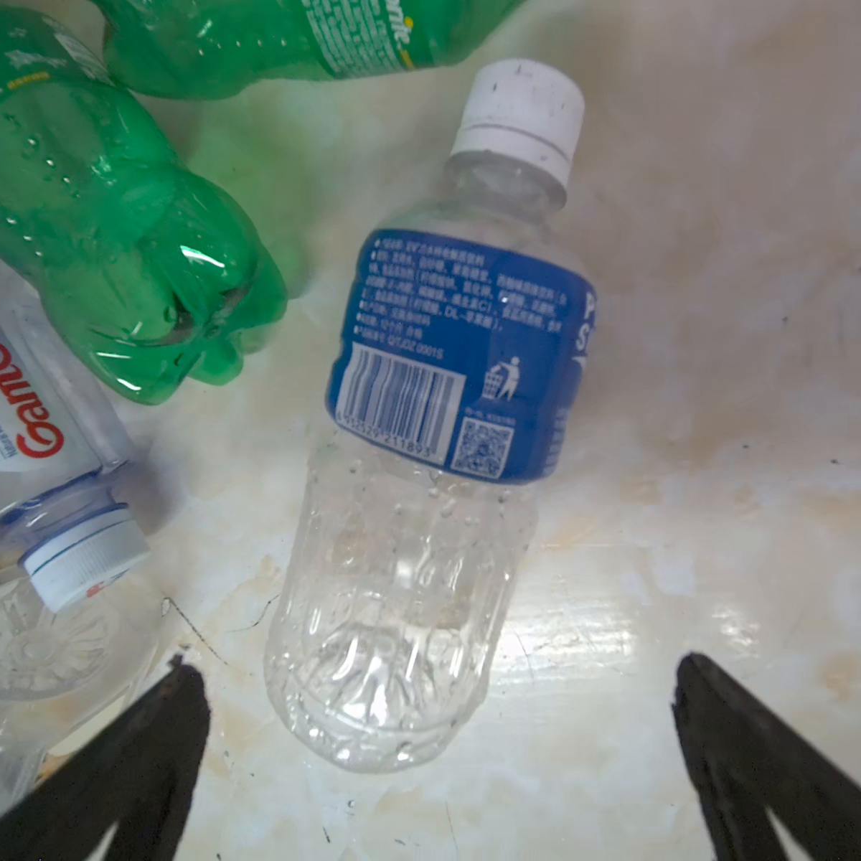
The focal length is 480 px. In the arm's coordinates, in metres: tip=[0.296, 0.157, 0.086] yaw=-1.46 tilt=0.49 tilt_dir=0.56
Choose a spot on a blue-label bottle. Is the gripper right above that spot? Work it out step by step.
Blue-label bottle: at (442, 417)
Spot straight below the gripper: (454, 631)
Gap right in the picture ≈ 0.000 m
Gap up in the picture ≈ 0.048 m
Picture right, in the arm's axes = (cos(yaw), sin(yaw)) = (cos(-1.46), sin(-1.46)) = (0.111, -0.994)
Picture up, in the arm's axes = (-sin(yaw), cos(yaw)) = (0.994, 0.111)
Move = gap right × picture right + gap up × picture up = 0.000 × (0.111, -0.994) + 0.048 × (0.994, 0.111) = (0.048, 0.005) m
Goal = tip + move = (0.296, 0.157) + (0.048, 0.005) = (0.344, 0.162) m
Distance to move = √(0.048² + 0.005²) = 0.048 m
Lined up (within 0.02 m)? 0.048 ≥ 0.02, so no
